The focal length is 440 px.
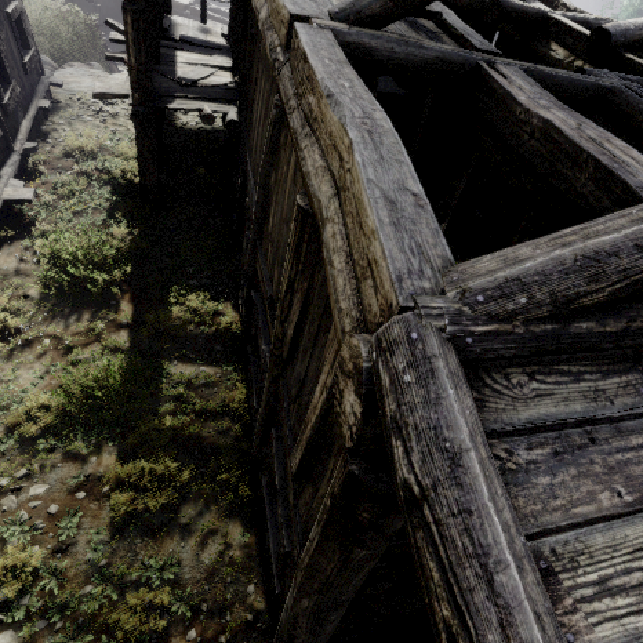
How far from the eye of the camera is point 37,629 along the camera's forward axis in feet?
17.7

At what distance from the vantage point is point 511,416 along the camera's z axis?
6.39 feet

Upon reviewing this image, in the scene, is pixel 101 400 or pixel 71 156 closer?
pixel 101 400

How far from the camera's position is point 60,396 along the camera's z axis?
24.9ft

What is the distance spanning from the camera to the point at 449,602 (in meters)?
1.48

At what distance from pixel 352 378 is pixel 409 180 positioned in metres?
1.34

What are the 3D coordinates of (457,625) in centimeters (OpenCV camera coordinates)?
(46, 103, 144)

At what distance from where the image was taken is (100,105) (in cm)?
1482

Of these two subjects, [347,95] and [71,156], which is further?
[71,156]

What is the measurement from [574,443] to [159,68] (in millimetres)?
12588

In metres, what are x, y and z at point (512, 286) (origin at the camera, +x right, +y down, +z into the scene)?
(0.90, -0.16, 2.00)

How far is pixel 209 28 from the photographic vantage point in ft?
48.7

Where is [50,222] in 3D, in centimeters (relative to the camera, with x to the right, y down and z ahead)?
(-601, -220, 1053)

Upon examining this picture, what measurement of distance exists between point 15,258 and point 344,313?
918 centimetres

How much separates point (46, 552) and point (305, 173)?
5900 mm

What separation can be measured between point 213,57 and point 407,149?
19.9 feet

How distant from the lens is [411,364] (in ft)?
6.10

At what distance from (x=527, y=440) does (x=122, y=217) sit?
440 inches

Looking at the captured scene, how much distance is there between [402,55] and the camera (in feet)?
16.9

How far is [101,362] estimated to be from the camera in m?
8.15

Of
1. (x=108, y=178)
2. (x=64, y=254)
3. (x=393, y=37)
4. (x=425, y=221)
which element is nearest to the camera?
(x=425, y=221)

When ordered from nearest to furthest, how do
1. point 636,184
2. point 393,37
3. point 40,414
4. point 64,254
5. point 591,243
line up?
point 591,243, point 636,184, point 393,37, point 40,414, point 64,254
